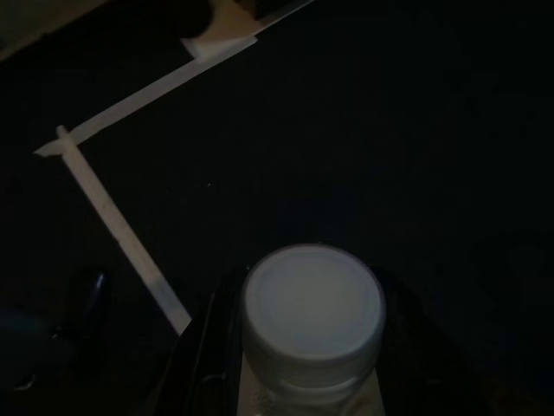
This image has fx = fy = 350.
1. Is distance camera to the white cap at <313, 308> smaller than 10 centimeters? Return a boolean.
True
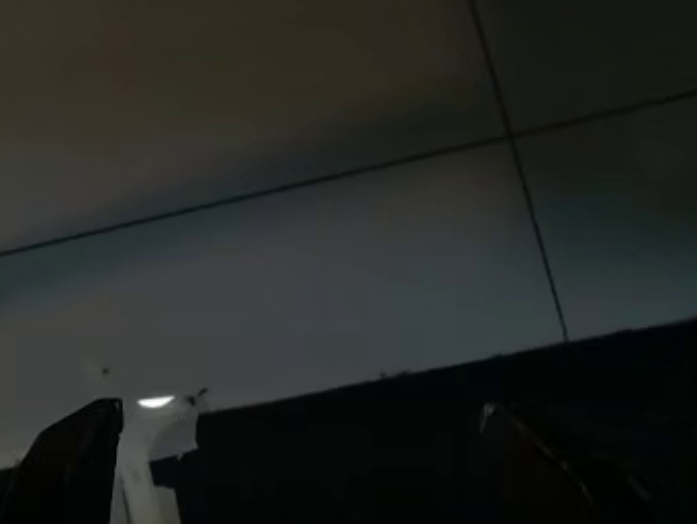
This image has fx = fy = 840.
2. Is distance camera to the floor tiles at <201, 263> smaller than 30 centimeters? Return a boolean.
False
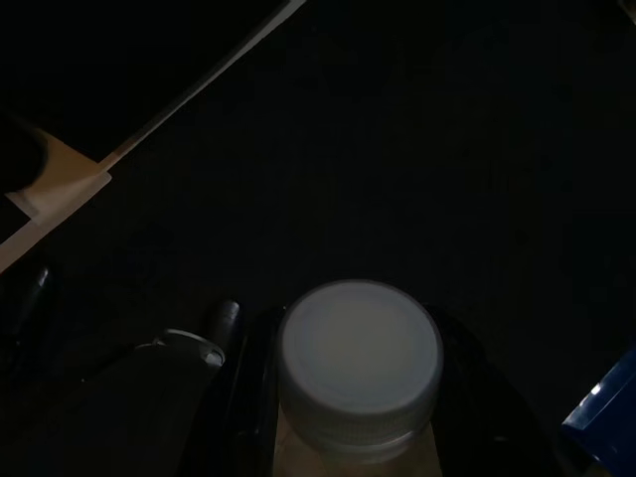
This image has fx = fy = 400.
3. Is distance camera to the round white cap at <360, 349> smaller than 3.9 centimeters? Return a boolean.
False
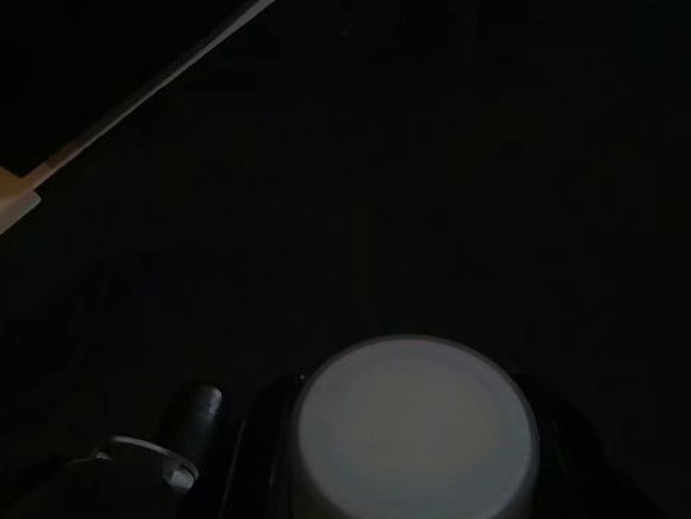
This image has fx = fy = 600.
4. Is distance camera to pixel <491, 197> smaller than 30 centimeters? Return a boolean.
False
